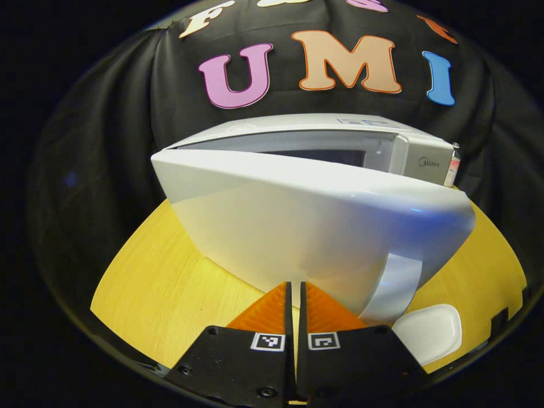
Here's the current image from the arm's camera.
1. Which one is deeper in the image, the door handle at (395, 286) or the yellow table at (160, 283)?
The yellow table is more distant.
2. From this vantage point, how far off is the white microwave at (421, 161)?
15.0 cm.
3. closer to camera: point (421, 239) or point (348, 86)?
That would be point (421, 239).
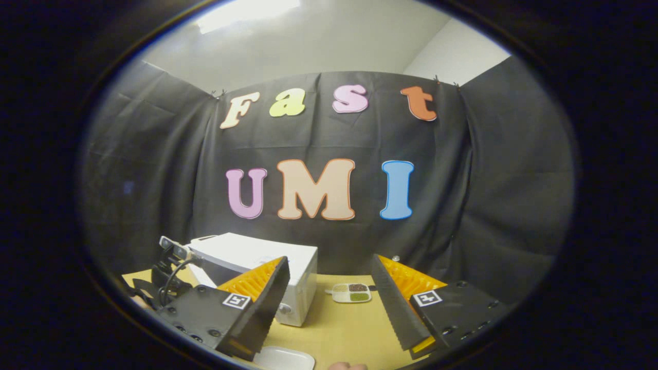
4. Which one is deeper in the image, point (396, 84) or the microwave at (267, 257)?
Point (396, 84) is more distant.
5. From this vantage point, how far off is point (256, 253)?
47.0 cm.
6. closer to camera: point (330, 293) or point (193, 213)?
That would be point (330, 293).
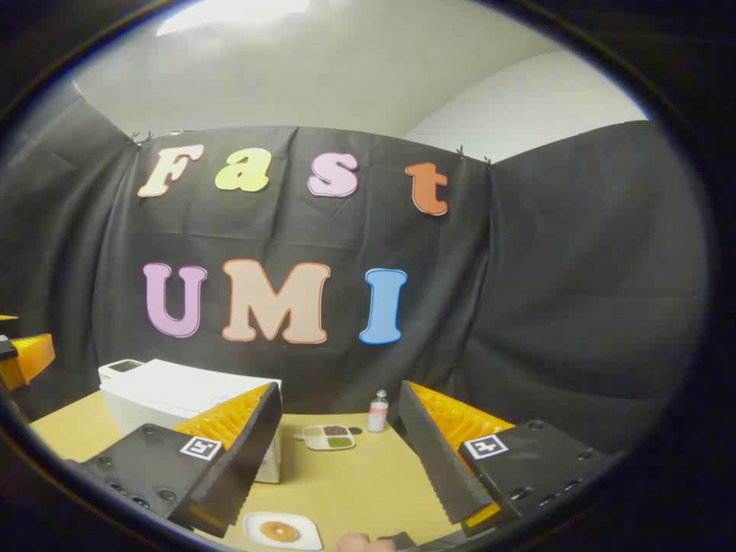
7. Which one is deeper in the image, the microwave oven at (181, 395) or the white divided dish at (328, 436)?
The white divided dish is more distant.
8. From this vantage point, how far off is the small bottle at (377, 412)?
70.8 cm.
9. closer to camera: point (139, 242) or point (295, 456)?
That would be point (295, 456).
